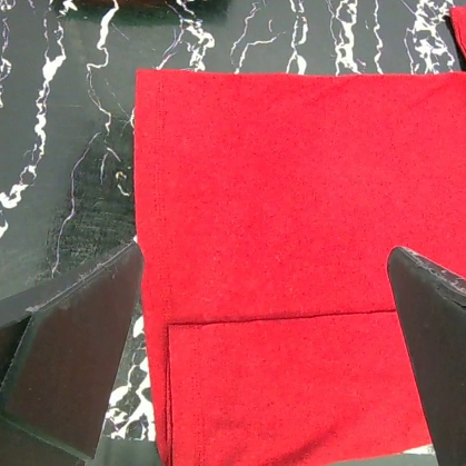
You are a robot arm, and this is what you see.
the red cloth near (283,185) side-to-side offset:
12 mm right
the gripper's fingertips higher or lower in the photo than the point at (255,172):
lower
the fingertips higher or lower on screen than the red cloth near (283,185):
lower
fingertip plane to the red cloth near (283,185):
199 mm
